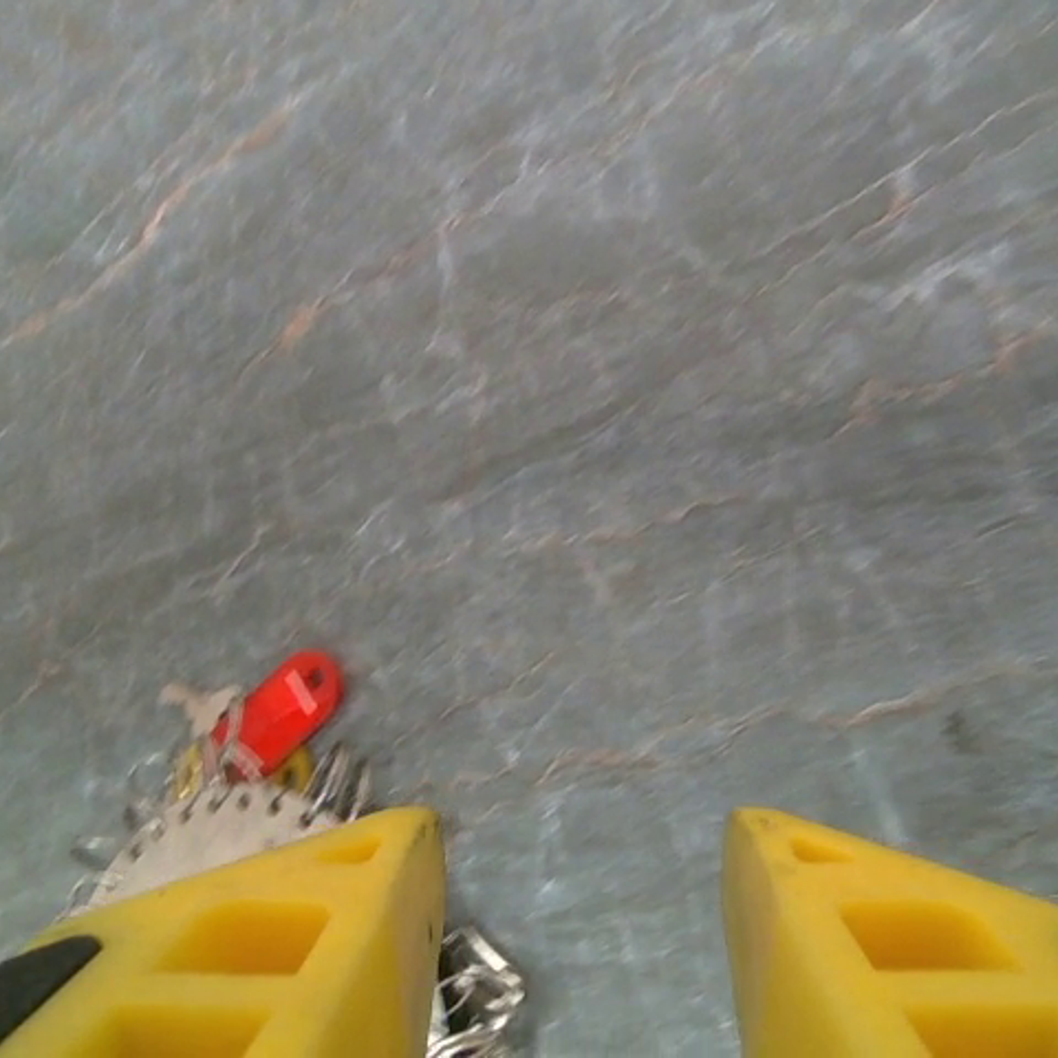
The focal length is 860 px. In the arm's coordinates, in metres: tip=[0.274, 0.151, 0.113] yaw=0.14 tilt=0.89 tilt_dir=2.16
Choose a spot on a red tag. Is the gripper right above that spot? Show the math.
Red tag: pixel (300, 693)
Spot straight below the gripper: (815, 826)
Gap right in the picture ≈ -0.135 m
Gap up in the picture ≈ 0.033 m
Picture right, in the arm's axes = (cos(yaw), sin(yaw)) = (cos(0.14), sin(0.14)) = (0.990, 0.140)
Picture up, in the arm's axes = (-sin(yaw), cos(yaw)) = (-0.140, 0.990)
Move = gap right × picture right + gap up × picture up = -0.135 × (0.990, 0.140) + 0.033 × (-0.140, 0.990) = (-0.138, 0.014) m
Goal = tip + move = (0.274, 0.151) + (-0.138, 0.014) = (0.136, 0.165) m
Length of the move = √((-0.138)² + 0.014²) = 0.139 m
Lined up (within 0.02 m)? 0.139 ≥ 0.02, so no
